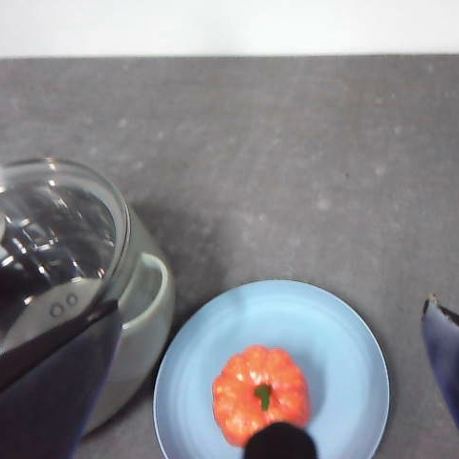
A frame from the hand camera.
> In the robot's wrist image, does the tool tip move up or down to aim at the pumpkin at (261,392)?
down
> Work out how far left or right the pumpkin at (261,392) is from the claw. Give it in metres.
left by 0.009
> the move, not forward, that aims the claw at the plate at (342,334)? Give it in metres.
right by 0.066, then down by 0.167
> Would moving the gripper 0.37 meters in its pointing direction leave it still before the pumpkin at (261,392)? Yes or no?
No.
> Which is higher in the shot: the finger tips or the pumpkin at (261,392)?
The finger tips.
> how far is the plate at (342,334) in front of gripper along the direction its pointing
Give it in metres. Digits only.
0.226
